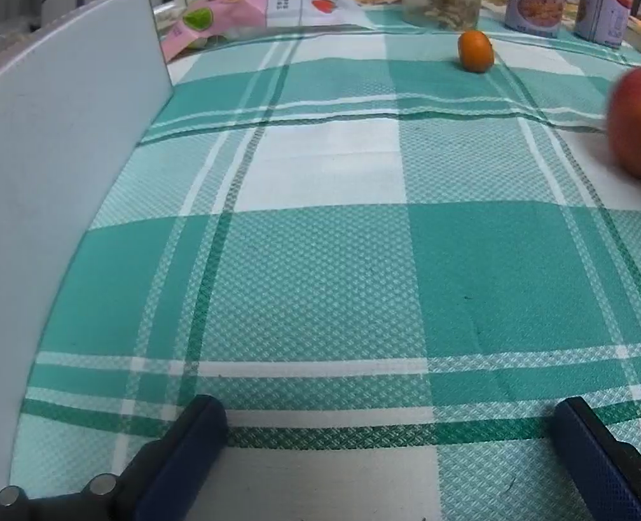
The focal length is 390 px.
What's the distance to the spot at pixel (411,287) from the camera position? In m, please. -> Approximately 0.134 meters.
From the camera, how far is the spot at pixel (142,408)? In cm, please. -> 11.8 centimeters.
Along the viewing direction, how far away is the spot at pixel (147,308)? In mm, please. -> It's roughly 145 millimeters from the lens.
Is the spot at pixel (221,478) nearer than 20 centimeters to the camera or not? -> yes
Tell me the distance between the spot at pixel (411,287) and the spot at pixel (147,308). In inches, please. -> About 4.0 inches apart.
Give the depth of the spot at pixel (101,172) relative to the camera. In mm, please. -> 201 millimeters from the camera.
